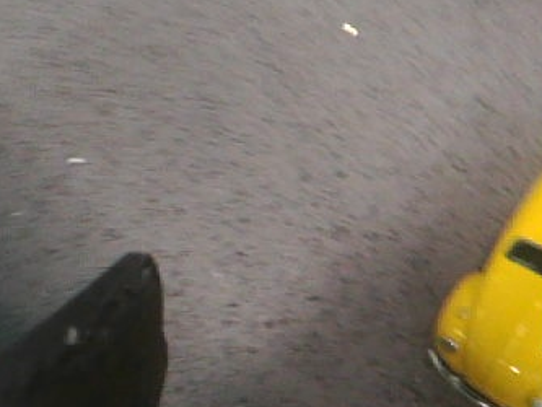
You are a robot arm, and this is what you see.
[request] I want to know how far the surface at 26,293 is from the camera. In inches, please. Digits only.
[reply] 13.1
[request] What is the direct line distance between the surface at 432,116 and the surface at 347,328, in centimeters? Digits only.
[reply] 9.7
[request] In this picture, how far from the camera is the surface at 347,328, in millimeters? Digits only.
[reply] 295
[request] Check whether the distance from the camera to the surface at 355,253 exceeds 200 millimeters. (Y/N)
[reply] Y
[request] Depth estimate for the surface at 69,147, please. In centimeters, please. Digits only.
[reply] 36.6
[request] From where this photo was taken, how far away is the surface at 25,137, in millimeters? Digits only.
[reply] 374
